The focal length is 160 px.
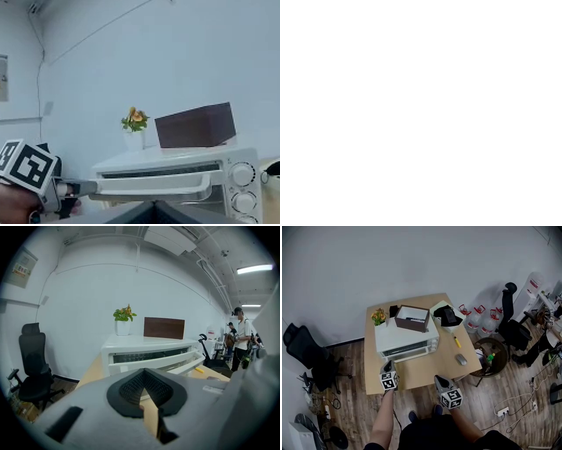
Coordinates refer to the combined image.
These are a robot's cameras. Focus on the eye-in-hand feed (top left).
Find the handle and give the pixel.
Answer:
(147, 189)

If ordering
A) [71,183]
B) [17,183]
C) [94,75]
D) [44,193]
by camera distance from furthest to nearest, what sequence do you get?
[94,75] → [71,183] → [44,193] → [17,183]

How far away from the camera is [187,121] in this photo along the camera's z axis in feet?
1.329

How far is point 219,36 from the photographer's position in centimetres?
99.6

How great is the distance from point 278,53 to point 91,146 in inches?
67.38

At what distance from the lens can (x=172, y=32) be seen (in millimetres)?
1162

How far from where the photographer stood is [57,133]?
184.4cm

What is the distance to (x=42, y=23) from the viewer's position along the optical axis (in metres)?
2.016

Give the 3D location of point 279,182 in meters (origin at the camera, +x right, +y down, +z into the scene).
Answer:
(0.498, 0.250, 0.436)

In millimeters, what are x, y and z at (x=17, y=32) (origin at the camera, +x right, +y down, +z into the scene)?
(-1544, -997, 1748)

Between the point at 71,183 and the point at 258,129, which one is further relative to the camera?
the point at 258,129

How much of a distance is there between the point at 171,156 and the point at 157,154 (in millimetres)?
71

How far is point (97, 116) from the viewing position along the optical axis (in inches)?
59.84

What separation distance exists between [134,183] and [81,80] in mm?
1494

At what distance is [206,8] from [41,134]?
2.051 metres

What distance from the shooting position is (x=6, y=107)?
1548 millimetres

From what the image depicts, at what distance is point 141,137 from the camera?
0.558 metres

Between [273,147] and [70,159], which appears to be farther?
[70,159]
